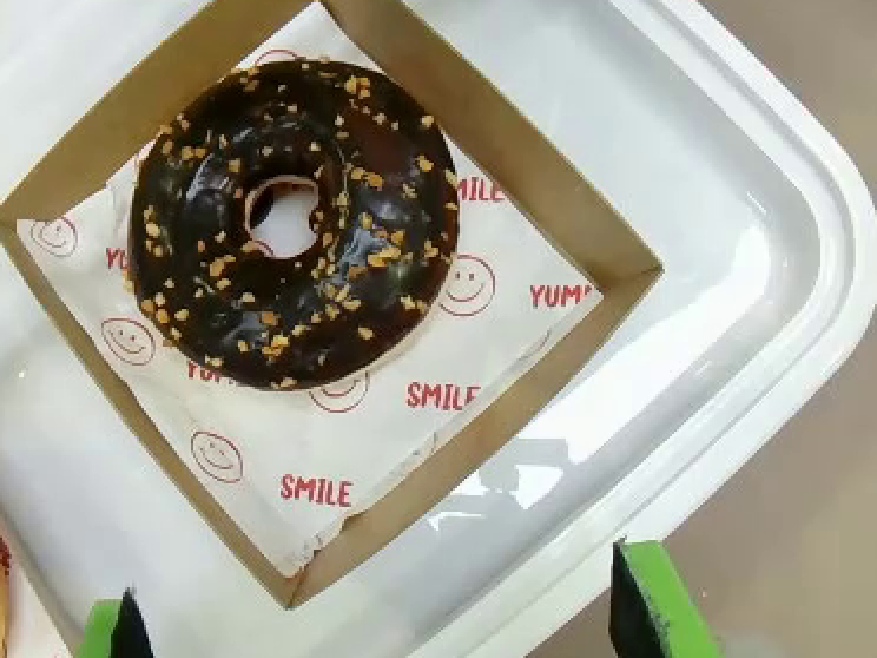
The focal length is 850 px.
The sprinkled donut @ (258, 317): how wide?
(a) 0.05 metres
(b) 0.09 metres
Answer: b
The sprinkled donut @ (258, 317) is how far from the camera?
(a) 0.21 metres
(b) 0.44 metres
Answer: a
